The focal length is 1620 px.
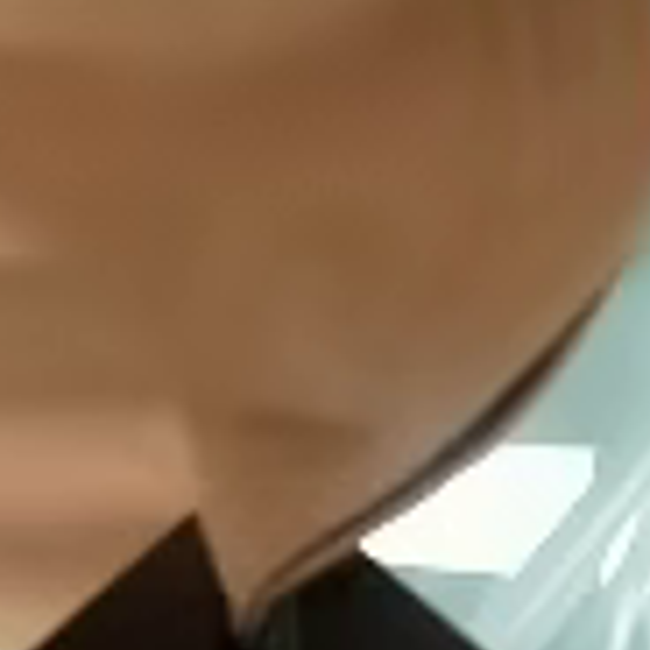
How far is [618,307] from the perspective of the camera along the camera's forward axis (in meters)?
0.211

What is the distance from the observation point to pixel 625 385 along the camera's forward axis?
0.217 m

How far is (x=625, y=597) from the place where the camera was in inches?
9.38

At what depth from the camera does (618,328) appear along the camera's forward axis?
0.213 meters

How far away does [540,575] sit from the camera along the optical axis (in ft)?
0.806

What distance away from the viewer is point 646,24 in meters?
0.186

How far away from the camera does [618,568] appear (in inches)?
9.30

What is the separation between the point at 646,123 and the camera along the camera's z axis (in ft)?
0.633
